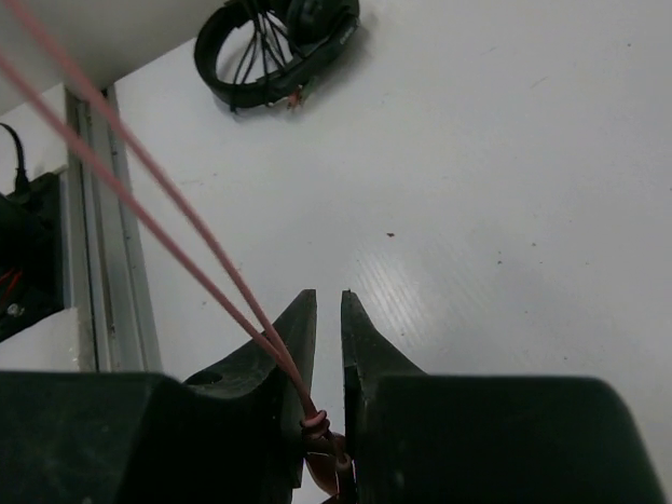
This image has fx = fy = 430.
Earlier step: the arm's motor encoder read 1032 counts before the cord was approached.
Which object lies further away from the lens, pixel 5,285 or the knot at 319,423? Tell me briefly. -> Pixel 5,285 is the more distant one.
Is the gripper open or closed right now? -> Nearly closed, with a small gap
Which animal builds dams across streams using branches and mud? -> The beaver
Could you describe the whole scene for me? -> Two dark gripper fingers reach in from the bottom over a white, slightly marked surface, with a knotted pinkish cord at their tips. Black headphones with a bundled cable lie near the top. On the left are a metal rail and part of a dark object with a black cable.
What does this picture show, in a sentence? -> It shows a dark gripper with a pinkish cord at its fingers above a white surface, with black headphones lying further back.
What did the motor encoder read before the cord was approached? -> 1032 counts
